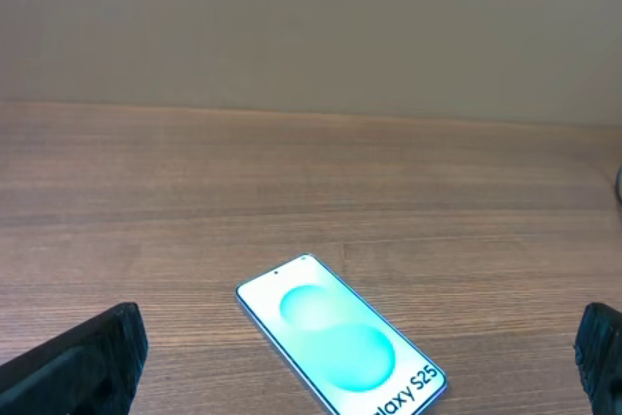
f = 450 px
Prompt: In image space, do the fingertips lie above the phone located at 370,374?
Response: yes

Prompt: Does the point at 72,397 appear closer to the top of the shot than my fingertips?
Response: no

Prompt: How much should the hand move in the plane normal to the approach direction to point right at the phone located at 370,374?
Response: right 0.3 cm and down 15.8 cm

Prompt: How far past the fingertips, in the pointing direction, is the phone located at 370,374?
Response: around 11.6 cm

